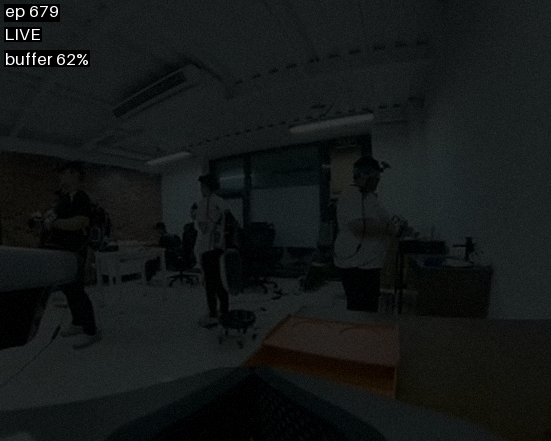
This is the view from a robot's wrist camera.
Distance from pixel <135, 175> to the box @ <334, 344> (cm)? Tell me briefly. Roughly 570 centimeters in a straight line.
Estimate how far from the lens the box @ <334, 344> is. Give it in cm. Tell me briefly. That's 41 centimeters.
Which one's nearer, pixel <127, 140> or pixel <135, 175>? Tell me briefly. Pixel <127, 140> is closer to the camera.
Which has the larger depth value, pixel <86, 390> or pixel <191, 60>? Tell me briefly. Pixel <191, 60>, I'd say.
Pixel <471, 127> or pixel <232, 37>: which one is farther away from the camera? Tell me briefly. Probably pixel <232, 37>.
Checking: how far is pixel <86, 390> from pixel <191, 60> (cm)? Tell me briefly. My estimate is 318 centimeters.
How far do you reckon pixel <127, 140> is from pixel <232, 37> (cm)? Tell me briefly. Around 277 centimeters.
